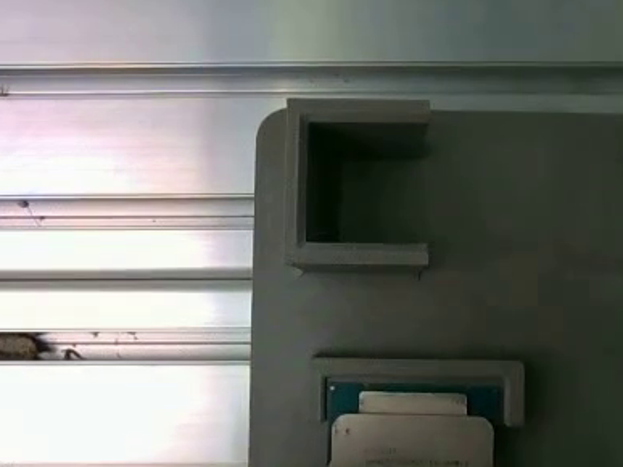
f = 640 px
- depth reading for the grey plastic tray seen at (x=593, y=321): 173mm
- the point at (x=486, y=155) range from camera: 180mm
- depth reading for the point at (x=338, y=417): 165mm
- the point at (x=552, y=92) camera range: 187mm
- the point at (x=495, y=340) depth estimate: 175mm
